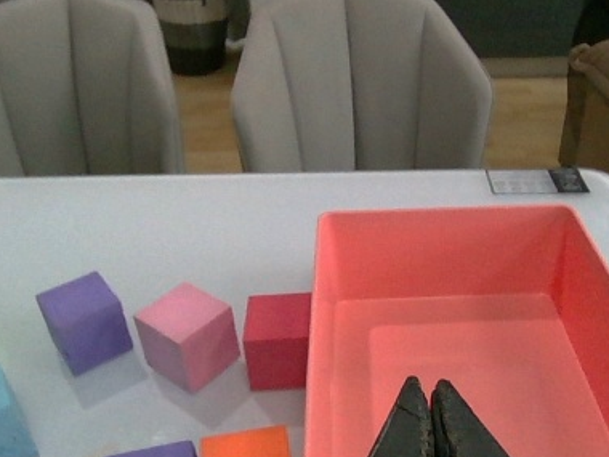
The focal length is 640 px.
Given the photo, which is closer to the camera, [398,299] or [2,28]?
[398,299]

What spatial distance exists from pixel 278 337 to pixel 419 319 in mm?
160

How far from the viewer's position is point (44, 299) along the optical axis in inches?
22.89

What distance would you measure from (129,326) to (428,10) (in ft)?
2.704

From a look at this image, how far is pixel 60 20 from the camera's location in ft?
3.887

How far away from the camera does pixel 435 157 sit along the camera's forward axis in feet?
3.933

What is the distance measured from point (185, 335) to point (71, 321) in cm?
10.4

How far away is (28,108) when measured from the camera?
4.016 ft

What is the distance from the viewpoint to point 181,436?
0.515 meters

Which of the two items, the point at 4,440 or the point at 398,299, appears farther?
the point at 398,299

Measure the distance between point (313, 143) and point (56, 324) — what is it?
0.746 metres

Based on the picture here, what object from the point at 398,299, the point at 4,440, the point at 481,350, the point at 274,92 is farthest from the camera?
the point at 274,92

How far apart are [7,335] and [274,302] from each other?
10.90 inches

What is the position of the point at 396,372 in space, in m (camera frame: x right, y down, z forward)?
(0.081, 0.126, 0.549)

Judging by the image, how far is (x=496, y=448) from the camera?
79 millimetres

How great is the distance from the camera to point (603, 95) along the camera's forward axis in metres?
1.508

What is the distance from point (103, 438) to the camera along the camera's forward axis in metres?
0.522

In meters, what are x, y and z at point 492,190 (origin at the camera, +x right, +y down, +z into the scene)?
(0.250, -0.051, 0.830)

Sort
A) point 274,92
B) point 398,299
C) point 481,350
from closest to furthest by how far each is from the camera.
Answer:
1. point 481,350
2. point 398,299
3. point 274,92

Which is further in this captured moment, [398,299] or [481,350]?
[398,299]

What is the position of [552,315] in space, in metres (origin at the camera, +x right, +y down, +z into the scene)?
(0.241, 0.084, 0.597)

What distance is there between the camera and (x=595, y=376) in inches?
19.89

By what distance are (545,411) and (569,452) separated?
0.044 meters
